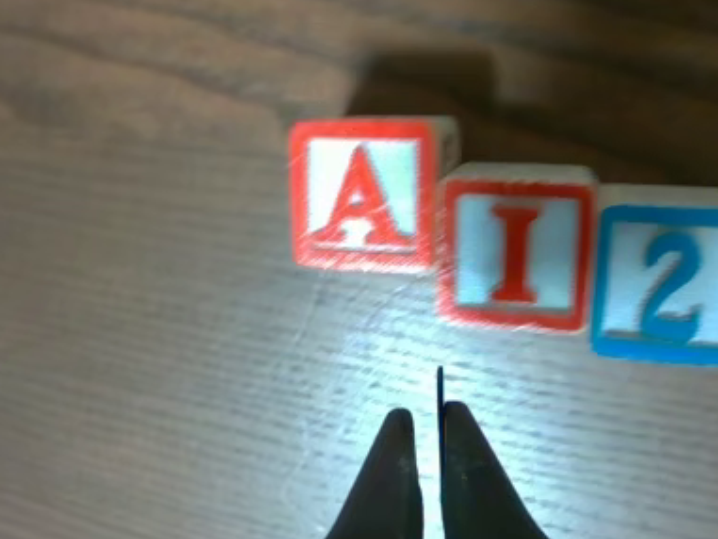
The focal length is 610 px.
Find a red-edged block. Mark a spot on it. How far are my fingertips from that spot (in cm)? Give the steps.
Where the fingertips would meet: at (408, 461), depth ≈ 9.5 cm
Red-edged block: at (519, 208), depth ≈ 11.5 cm
Ahead = object depth − fingertip depth = 11.5 − 9.5 = 2.0 cm
Right of the fingertips ≈ 2.1 cm
Down from the fingertips ≈ -4.0 cm
Distance = √(ahead² + right² + down²) = √(2.0² + 2.1² + (-4.0)²) = 4.9 cm
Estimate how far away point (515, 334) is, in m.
0.152
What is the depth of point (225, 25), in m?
0.152
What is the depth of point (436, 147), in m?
0.116
